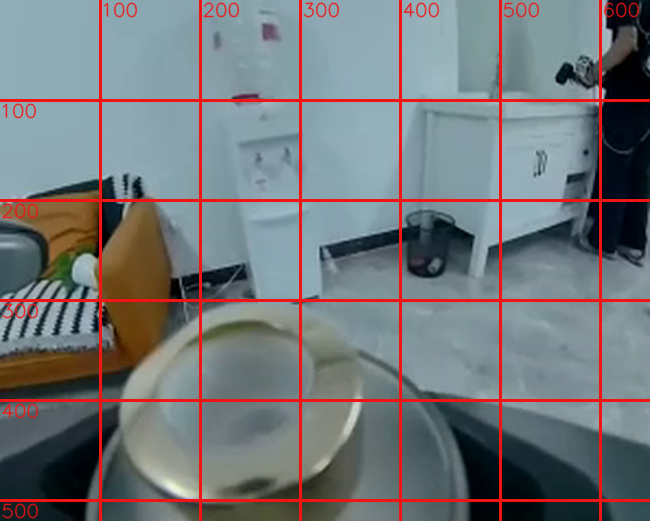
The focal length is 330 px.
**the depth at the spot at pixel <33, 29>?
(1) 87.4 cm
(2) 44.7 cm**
1

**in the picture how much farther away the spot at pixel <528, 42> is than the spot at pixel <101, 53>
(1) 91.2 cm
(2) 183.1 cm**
1

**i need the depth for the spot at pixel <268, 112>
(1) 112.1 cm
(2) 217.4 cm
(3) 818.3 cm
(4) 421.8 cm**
1

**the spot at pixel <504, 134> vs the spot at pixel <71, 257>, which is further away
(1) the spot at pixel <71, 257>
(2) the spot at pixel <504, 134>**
2

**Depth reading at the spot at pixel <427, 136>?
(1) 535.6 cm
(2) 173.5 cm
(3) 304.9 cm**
2

